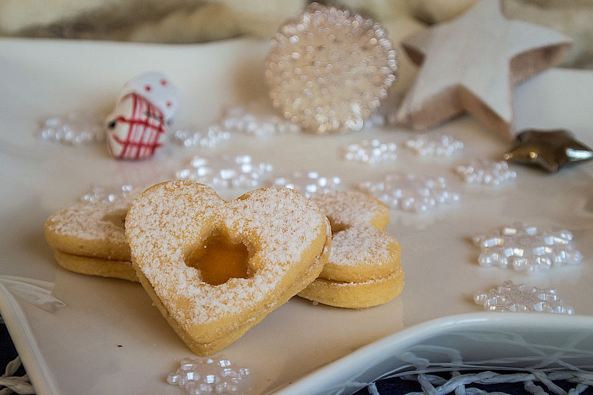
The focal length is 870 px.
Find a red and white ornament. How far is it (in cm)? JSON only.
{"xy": [141, 116], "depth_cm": 30.5}
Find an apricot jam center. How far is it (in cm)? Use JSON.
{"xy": [219, 260], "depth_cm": 21.8}
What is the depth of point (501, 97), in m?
0.331
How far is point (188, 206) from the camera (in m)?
0.222
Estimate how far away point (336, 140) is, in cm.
34.1
